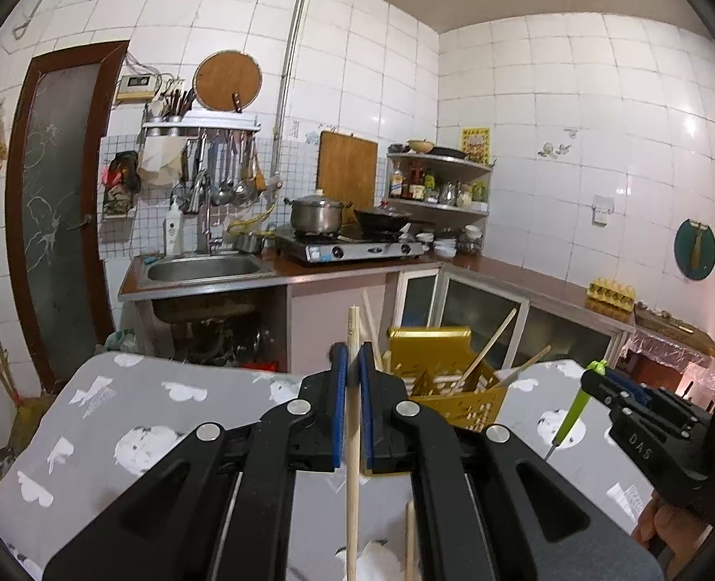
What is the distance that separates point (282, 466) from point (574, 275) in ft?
6.38

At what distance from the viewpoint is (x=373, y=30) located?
4.728 feet

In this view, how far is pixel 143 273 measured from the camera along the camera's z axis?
88.8 centimetres

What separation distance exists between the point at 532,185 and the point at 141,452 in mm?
2132

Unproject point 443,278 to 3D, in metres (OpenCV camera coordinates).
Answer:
(0.483, -0.063, 1.575)

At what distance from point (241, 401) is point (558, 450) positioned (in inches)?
19.37

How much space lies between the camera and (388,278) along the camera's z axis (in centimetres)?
143.9

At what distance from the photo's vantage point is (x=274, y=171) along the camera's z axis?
1404 mm

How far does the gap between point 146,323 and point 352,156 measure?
145.8 cm

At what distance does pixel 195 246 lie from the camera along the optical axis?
4.200ft

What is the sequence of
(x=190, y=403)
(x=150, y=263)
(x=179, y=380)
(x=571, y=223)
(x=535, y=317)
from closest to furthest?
(x=190, y=403), (x=179, y=380), (x=150, y=263), (x=535, y=317), (x=571, y=223)

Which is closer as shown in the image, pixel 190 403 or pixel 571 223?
pixel 190 403

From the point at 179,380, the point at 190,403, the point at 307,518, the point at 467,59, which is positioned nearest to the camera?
the point at 307,518

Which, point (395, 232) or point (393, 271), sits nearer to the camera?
point (393, 271)

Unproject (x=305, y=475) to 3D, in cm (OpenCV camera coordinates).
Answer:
(-6.0, 21.8, 28.6)

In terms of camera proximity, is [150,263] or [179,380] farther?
[150,263]

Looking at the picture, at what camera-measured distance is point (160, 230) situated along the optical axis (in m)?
1.16

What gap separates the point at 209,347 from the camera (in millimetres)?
1226

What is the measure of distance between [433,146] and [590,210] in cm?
109.8

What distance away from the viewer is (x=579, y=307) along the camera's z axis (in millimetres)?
992

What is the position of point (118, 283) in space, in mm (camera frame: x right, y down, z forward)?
(-1184, -22, 1083)

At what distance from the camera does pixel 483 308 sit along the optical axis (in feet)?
4.69

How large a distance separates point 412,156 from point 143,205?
162.4 centimetres
